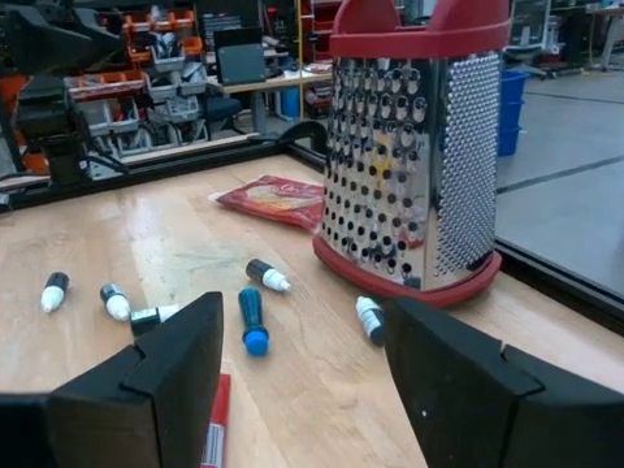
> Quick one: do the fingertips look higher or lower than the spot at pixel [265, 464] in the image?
Higher
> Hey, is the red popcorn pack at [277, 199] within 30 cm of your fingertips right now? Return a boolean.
False
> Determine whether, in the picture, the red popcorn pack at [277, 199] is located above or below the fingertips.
Above
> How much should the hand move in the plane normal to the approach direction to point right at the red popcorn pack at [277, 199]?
Right by 1.0 cm; down by 9.0 cm
